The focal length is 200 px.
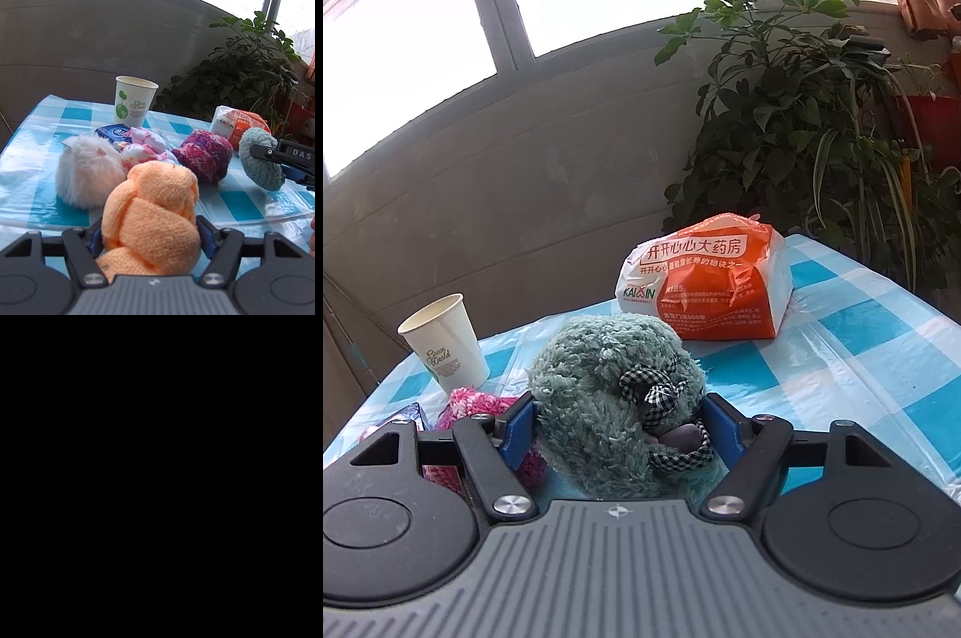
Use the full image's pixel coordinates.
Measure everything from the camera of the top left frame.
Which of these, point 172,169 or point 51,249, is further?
point 172,169

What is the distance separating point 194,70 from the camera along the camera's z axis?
88.8 cm

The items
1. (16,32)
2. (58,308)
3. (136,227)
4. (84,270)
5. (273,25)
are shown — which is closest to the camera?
(58,308)

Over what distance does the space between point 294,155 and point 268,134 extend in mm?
92

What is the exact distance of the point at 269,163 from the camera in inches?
9.40

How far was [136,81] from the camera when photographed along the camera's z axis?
0.342 meters

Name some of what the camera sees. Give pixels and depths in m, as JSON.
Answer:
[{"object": "knitted roll", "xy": [205, 155], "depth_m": 0.238}, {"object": "paper cup", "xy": [134, 103], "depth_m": 0.310}, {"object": "fluffy ball", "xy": [89, 171], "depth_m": 0.153}, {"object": "baby socks", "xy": [144, 147], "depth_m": 0.190}, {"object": "pharmacy bag", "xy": [237, 125], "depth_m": 0.390}]

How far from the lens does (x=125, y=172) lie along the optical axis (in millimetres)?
178

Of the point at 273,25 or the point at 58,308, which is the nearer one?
the point at 58,308

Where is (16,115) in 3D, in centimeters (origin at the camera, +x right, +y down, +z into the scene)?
(-68.9, -22.1, 80.9)

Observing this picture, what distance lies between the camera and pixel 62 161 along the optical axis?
6.33 inches

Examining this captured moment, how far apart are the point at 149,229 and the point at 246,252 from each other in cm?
5.0

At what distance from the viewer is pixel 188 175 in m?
0.116

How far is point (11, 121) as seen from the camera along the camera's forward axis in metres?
0.811

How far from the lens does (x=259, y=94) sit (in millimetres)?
723

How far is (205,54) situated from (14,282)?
3.462ft

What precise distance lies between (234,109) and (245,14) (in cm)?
89.6

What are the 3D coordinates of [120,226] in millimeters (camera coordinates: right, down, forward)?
(-20, 37, 103)
